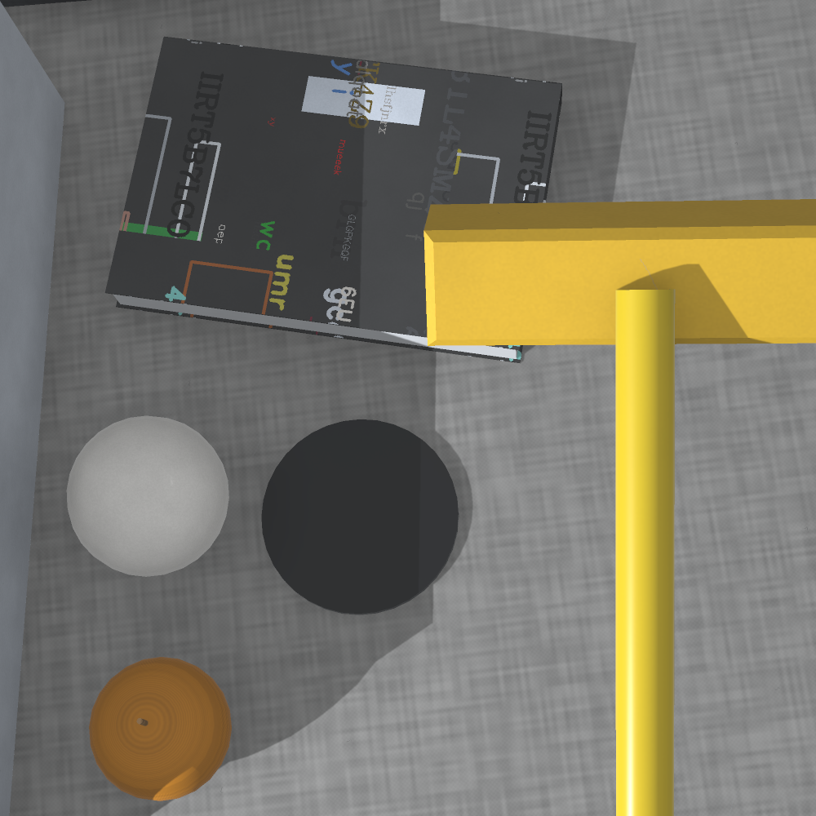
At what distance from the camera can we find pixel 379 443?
780mm

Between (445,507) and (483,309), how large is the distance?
0.434 meters

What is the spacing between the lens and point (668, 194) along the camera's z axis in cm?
80.6

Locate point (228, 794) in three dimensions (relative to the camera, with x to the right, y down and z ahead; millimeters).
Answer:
(-81, 175, 746)

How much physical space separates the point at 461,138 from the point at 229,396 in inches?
6.62

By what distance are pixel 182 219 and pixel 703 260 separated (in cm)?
50.1

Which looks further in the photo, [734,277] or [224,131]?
[224,131]

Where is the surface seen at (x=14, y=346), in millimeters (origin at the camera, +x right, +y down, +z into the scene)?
(-182, -29, 763)

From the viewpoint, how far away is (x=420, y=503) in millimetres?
770

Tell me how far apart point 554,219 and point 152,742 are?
424 millimetres

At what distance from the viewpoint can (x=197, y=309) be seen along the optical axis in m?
0.799

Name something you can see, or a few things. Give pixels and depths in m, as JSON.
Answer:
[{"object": "coaster", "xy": [360, 516], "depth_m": 0.771}, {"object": "book", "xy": [317, 186], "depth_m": 0.798}]

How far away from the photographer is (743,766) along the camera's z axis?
2.398 feet

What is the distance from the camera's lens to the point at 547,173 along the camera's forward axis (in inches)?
31.99

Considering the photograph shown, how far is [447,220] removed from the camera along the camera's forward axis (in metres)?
0.343

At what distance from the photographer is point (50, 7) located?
86.2cm

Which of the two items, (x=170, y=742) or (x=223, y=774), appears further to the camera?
(x=223, y=774)

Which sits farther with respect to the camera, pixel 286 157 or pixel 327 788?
pixel 286 157
